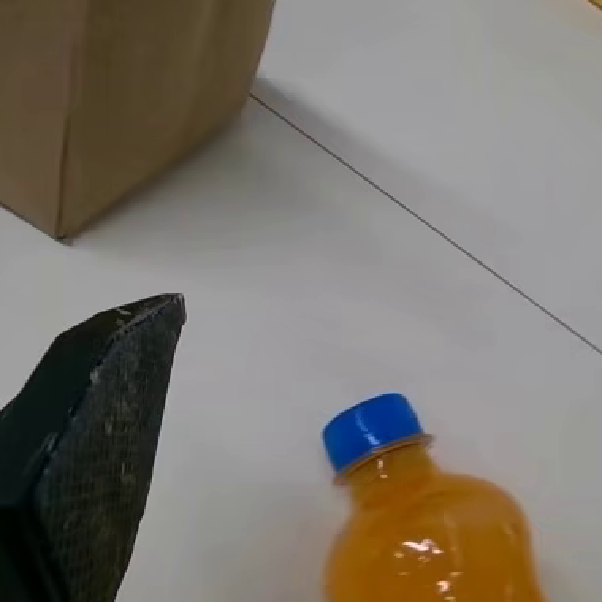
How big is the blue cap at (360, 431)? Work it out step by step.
Actual size ≈ 2.6 cm
Endpoints: (327, 447), (412, 409)
Apparent size = √((412 - 327)² + (447 - 409)²) = 93 px
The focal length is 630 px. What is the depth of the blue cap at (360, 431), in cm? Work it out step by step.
Depth = focal length · actual size / apparent size = 630 · 2.6 / 93 = 17.6 cm
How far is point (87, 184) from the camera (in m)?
0.212
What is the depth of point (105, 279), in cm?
21.6
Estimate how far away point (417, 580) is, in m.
0.141
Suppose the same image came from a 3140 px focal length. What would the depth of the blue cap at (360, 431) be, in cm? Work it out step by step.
Depth = focal length · actual size / apparent size = 3140 · 2.6 / 93 = 87.8 cm
